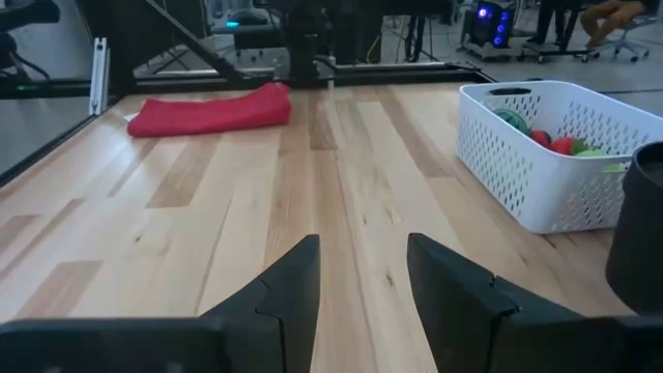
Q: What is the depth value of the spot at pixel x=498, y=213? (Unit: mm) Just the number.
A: 336
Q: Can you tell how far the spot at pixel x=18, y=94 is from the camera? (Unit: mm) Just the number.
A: 649
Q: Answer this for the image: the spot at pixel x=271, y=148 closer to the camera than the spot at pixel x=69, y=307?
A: no
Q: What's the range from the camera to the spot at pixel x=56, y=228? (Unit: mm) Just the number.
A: 325
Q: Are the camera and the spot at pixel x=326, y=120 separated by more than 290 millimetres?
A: yes
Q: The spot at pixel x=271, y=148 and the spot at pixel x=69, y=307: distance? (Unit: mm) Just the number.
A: 283
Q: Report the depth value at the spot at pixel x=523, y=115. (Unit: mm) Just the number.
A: 444
